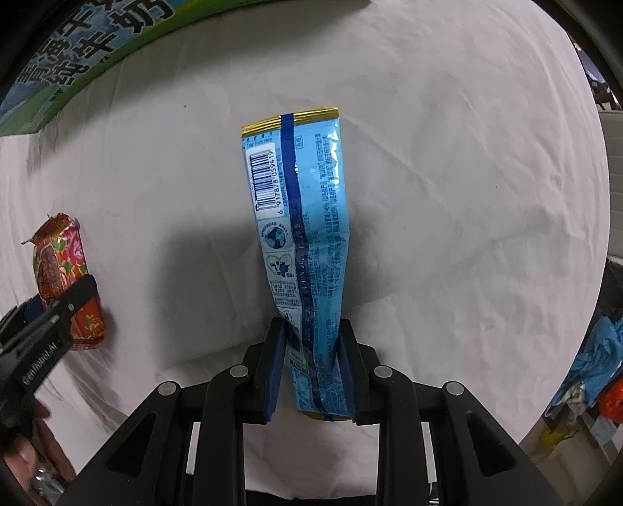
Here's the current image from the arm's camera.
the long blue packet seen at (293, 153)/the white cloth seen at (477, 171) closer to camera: The long blue packet
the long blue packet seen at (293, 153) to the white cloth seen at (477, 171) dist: 10.6 centimeters
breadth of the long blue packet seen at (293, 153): 3.2 centimeters
